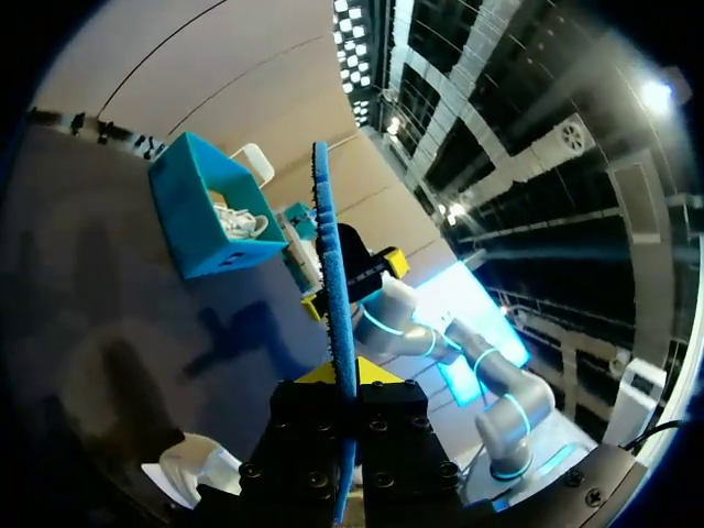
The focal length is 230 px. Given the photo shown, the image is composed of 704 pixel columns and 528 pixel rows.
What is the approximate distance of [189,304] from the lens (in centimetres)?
36.3

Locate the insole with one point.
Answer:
[332, 276]

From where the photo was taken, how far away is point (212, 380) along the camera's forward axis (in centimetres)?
31.9

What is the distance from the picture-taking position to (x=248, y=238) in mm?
601

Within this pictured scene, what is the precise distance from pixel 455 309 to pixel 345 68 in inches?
260.14

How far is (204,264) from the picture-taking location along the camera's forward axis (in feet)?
1.239

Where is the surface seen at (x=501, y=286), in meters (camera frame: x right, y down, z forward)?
(4.526, 0.520, 5.922)

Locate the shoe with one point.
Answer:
(193, 468)

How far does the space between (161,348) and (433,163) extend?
715.4 centimetres

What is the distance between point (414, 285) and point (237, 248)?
76.99 inches

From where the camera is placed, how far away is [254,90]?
1.421m

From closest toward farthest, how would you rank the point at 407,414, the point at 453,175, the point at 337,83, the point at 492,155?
the point at 407,414
the point at 337,83
the point at 492,155
the point at 453,175

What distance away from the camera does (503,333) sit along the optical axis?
1381mm

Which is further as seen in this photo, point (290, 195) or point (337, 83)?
point (290, 195)

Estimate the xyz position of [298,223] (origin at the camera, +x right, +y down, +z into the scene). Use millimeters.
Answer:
(-424, -374, 1863)

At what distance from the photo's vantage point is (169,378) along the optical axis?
0.769ft

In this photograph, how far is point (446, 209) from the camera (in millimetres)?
6664

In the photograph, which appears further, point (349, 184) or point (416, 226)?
point (349, 184)

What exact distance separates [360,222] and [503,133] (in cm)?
355.3
